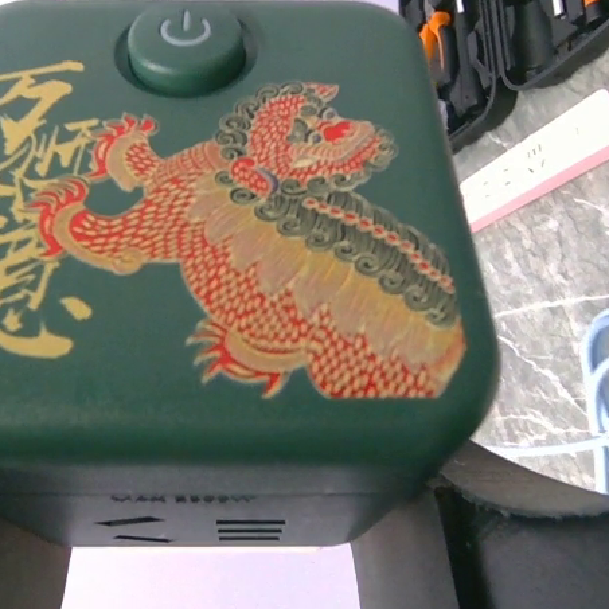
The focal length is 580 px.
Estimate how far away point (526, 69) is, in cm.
51.5
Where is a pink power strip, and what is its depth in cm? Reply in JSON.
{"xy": [586, 135], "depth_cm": 43.7}
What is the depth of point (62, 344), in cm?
5.2
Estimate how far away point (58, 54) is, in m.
0.070
